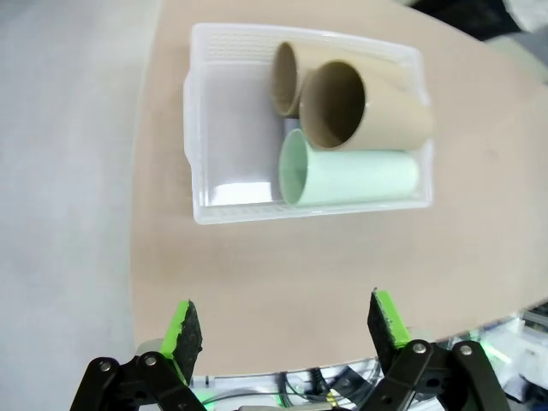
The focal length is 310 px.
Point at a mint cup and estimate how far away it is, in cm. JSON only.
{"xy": [351, 175], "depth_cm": 31.4}
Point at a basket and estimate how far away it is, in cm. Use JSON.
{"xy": [231, 128], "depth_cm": 36.8}
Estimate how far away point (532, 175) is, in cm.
50.2
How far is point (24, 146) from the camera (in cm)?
78.9
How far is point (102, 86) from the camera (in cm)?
84.1
